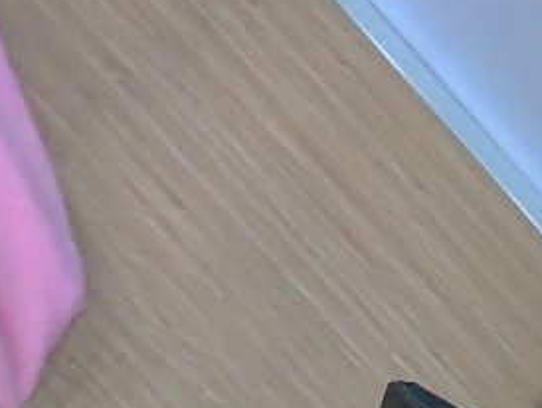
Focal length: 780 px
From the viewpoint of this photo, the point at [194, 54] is 507 mm away.
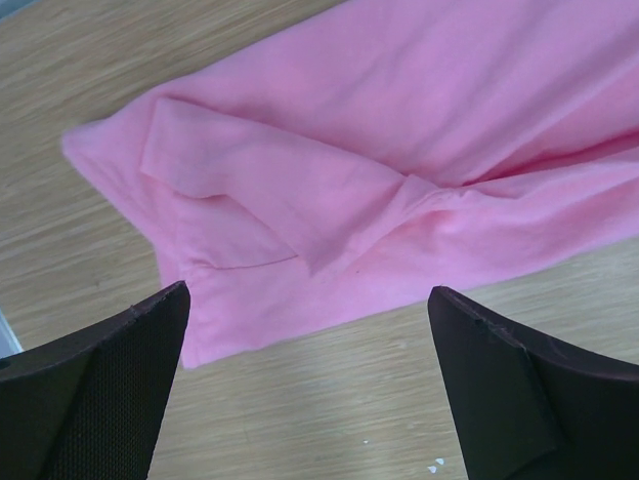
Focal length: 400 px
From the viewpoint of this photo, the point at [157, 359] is 117 mm away.
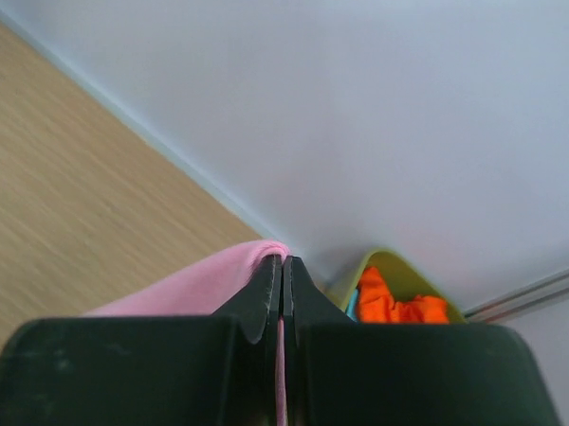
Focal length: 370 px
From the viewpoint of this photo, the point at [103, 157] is 671 mm away.
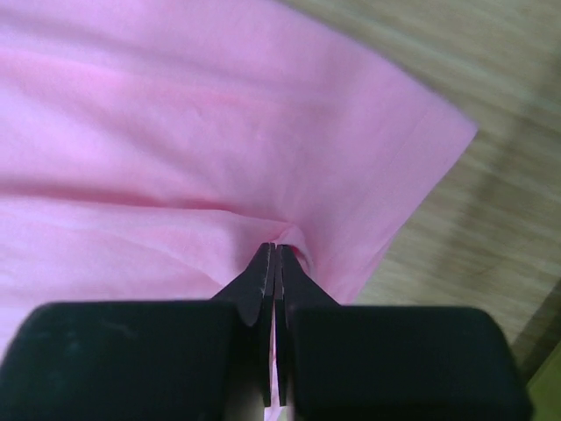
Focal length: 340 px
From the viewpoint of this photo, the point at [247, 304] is 81 mm away.
